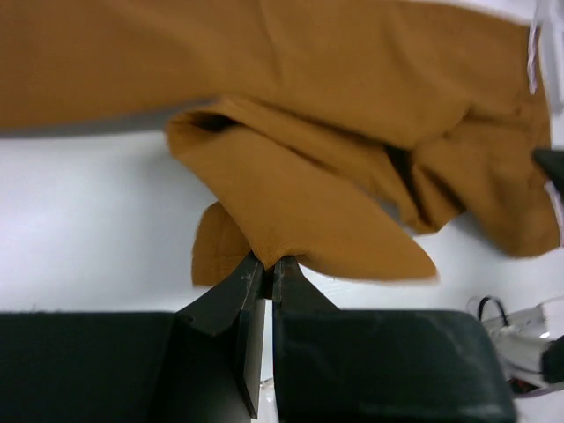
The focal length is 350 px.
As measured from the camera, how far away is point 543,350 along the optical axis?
0.43 meters

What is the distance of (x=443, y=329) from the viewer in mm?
32

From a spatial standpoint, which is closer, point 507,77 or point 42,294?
point 42,294

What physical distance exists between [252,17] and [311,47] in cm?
8.0

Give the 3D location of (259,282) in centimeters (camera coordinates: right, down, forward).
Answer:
(-0.8, 2.2, 11.6)

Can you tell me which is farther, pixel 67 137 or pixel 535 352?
pixel 535 352

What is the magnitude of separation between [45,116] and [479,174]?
1.774 feet

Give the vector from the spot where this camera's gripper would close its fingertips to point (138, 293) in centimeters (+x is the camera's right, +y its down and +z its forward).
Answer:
(-14.6, 6.4, 20.9)

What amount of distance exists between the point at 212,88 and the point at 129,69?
8.8cm

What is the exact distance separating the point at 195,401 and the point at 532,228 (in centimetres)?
56.9

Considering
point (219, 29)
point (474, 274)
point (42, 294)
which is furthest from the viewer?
point (474, 274)

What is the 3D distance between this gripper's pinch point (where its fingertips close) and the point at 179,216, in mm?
252

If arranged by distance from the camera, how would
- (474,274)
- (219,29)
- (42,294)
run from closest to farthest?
1. (42,294)
2. (219,29)
3. (474,274)

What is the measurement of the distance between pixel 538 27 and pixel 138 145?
707mm

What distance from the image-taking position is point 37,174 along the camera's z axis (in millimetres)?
336

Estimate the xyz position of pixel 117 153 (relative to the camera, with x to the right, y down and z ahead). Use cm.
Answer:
(-17.6, -6.6, 36.1)

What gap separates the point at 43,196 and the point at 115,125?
10.0cm

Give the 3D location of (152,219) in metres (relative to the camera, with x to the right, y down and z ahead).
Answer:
(-0.141, 0.004, 0.367)

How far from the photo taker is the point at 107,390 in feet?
0.10

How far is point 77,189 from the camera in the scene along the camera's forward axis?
0.35 metres

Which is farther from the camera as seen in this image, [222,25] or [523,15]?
[523,15]

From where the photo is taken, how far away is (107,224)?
0.35 metres

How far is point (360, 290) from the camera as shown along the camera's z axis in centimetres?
44.4

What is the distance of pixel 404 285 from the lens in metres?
0.47

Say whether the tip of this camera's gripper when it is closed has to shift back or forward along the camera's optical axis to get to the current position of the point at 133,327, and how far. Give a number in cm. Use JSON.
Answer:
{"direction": "back", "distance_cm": 11.5}

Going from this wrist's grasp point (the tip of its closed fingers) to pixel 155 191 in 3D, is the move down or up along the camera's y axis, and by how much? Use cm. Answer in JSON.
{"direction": "up", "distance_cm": 4.3}

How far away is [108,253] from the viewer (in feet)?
1.15
